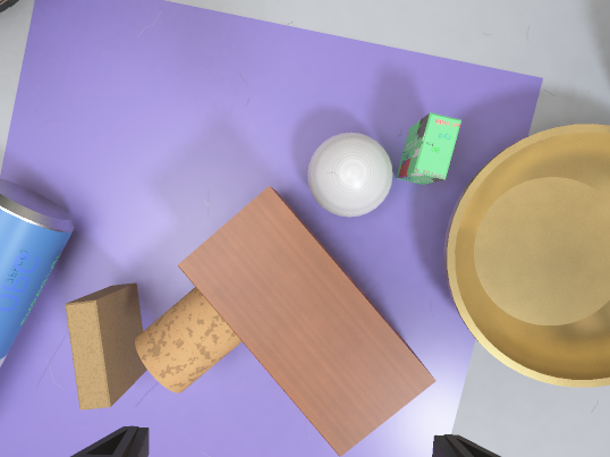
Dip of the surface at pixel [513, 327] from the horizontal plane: 43°
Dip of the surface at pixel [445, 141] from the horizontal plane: 0°
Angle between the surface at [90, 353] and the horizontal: 0°
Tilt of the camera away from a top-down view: 2°
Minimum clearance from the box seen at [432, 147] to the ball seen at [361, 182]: 5 mm
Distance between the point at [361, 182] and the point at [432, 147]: 34 mm
